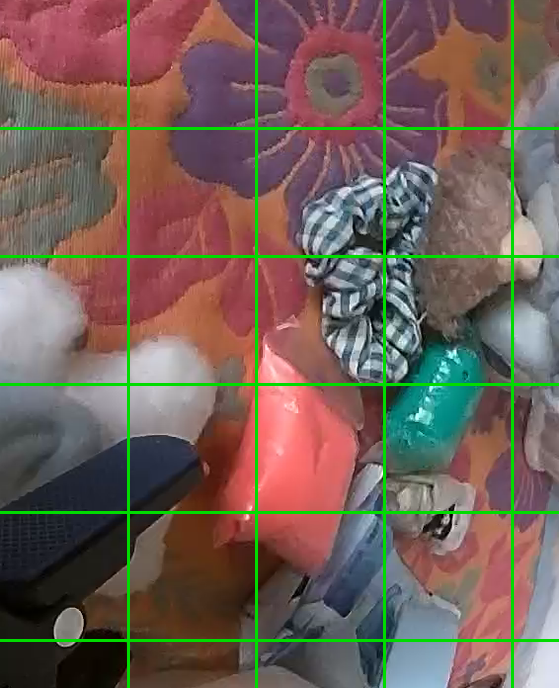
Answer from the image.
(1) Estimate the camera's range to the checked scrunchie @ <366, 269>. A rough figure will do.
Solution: About 182 mm.
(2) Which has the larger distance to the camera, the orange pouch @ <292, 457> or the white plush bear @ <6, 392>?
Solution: The orange pouch is further away.
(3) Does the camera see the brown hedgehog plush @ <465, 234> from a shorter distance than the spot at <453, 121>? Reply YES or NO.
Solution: YES
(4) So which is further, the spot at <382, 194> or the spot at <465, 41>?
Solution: The spot at <465, 41> is further.
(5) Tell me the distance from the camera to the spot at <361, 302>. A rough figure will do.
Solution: The depth is 187 mm.
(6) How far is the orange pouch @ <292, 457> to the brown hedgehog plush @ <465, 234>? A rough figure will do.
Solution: approx 85 mm
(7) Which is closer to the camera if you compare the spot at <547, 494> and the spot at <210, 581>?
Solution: The spot at <210, 581> is nearer the lens.
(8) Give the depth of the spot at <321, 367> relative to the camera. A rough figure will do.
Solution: It's 206 mm away.
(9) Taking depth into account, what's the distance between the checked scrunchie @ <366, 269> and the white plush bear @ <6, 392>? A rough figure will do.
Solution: I get 113 mm.
